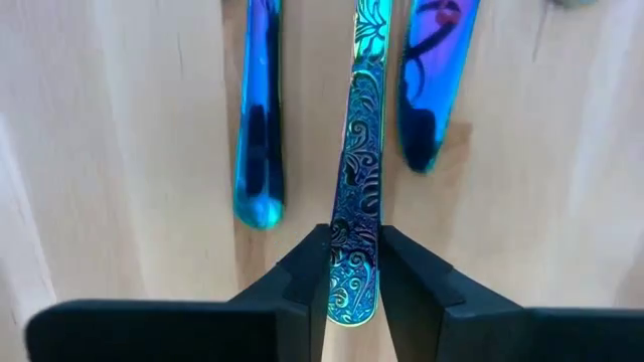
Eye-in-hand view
the plain blue handle seen at column 258, row 131 distance from point column 424, row 158: 2.3 inches
point column 30, row 37 distance from viewpoint: 4.3 inches
the plain blue handle seen at column 258, row 131 distance to camera: 4.5 inches
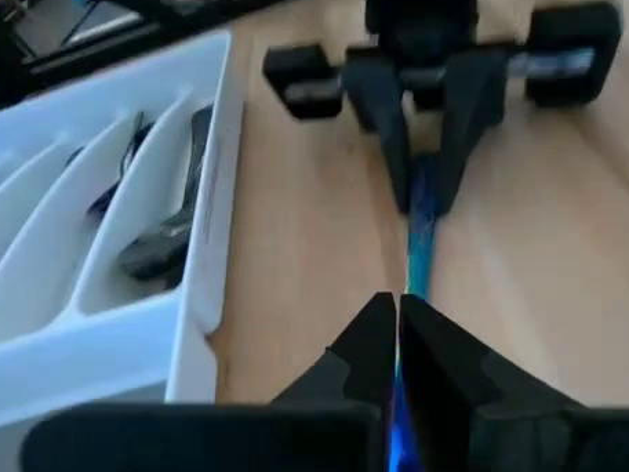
point column 298, row 336 distance from point column 141, row 204: 5.3 inches
point column 626, row 20 distance from viewpoint: 11.1 inches
point column 298, row 336 distance to camera: 8.1 inches
